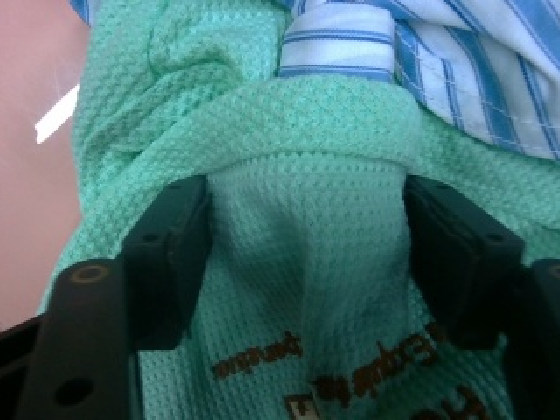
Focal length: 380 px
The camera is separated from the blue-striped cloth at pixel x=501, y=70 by 0.072 m.
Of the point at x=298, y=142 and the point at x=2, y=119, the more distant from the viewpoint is the point at x=2, y=119.
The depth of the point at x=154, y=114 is 0.085 m.
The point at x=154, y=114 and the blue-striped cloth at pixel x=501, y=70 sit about 0.072 m from each other.
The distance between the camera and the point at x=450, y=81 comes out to 0.076 m.
